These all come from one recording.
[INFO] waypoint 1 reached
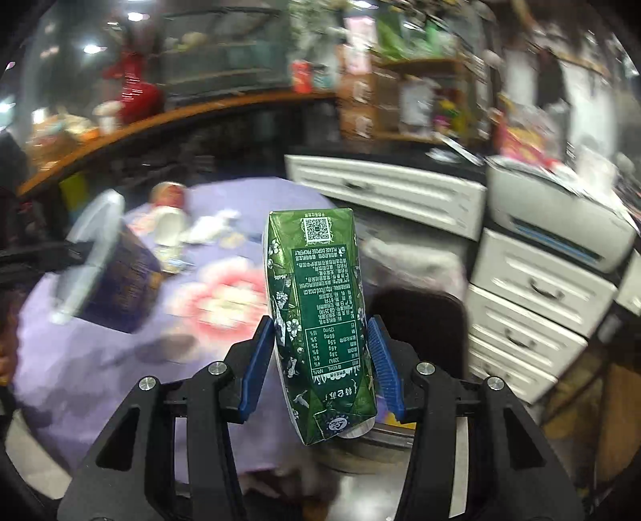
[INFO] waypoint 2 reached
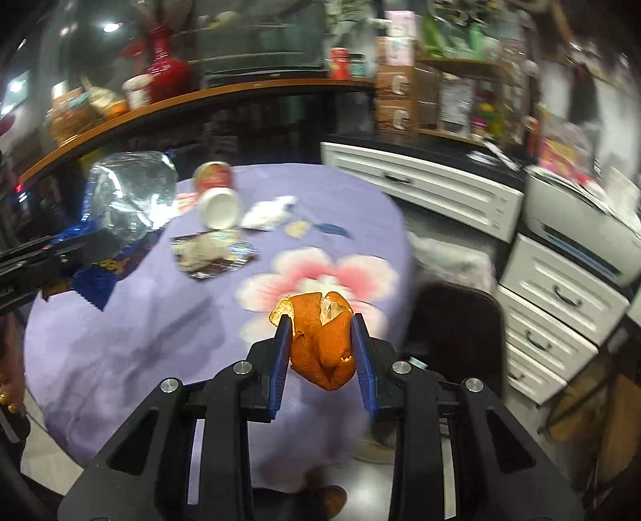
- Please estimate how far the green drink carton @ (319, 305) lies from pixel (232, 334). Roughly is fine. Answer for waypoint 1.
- My estimate is 12 cm.
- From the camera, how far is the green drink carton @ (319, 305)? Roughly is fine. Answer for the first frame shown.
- It's 11 cm away.
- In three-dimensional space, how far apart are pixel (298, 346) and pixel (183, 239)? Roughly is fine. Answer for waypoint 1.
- ~34 cm
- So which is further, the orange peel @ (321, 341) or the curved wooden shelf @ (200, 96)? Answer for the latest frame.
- The curved wooden shelf.
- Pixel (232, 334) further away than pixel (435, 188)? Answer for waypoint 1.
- No
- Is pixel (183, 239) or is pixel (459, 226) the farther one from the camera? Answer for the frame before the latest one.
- Pixel (459, 226) is further away.
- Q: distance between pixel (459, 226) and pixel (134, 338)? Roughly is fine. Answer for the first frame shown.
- Approximately 69 cm.
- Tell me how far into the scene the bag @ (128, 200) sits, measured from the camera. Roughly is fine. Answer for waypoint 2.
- 11 cm.
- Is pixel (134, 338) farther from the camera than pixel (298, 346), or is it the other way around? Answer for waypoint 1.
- Pixel (134, 338), by depth.
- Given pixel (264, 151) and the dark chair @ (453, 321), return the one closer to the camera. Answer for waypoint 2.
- The dark chair @ (453, 321) is in front.
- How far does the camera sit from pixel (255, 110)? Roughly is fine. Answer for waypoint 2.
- It's about 181 cm away.
